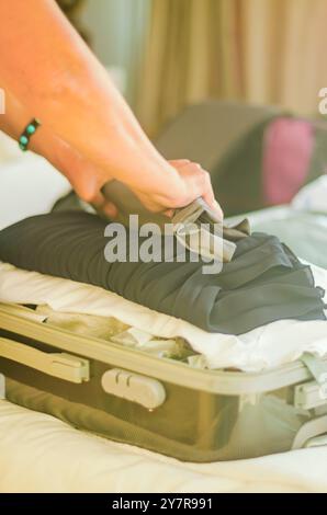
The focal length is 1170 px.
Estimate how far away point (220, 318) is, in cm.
152.6
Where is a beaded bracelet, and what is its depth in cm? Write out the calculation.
Pixel: (27, 134)
Edge pixels: (20, 148), (35, 118)
Span in the image = √((35 - 20)² + (148 - 118)²) = 34 px
Real span ≈ 5.2 cm
Distance = focal length × real span / span in the image = 1170 × 5.2 / 34 = 178.9 cm
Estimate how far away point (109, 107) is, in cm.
151.4
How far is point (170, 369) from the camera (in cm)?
147.0
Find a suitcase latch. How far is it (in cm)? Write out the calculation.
Pixel: (134, 387)
Edge pixels: (102, 376), (165, 398)
Span in the image = √((165 - 102)² + (398 - 376)²) = 67 px
Real span ≈ 8.5 cm
Distance = focal length × real span / span in the image = 1170 × 8.5 / 67 = 148.4 cm
